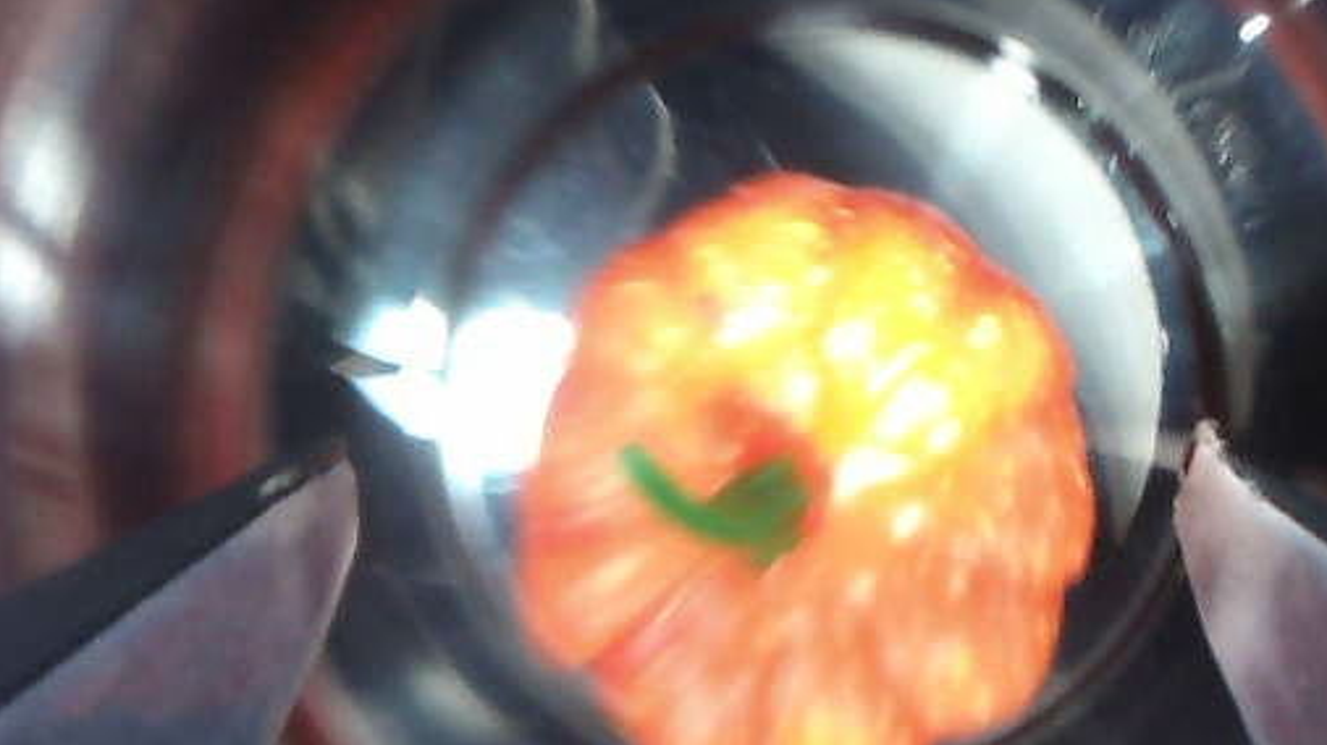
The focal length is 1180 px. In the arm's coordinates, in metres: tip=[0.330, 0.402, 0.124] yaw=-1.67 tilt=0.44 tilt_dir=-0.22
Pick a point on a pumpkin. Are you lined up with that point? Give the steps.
Pumpkin: pixel (816, 483)
Where the gripper would land: (767, 463)
Offset right in the picture ≈ 0.006 m
Offset up in the picture ≈ -0.002 m
Picture right, in the arm's axes = (cos(yaw), sin(yaw)) = (cos(-1.67), sin(-1.67)) = (-0.099, -0.995)
Picture up, in the arm's axes = (-sin(yaw), cos(yaw)) = (0.995, -0.099)
Move = offset right × picture right + offset up × picture up = 0.006 × (-0.099, -0.995) + (-0.002) × (0.995, -0.099) = (-0.003, -0.006) m
New position = tip + move = (0.330, 0.402) + (-0.003, -0.006) = (0.327, 0.396) m
Distance to move = √((-0.003)² + (-0.006)²) = 0.007 m
Lined up (within 0.02 m)? 0.007 < 0.02, so yes
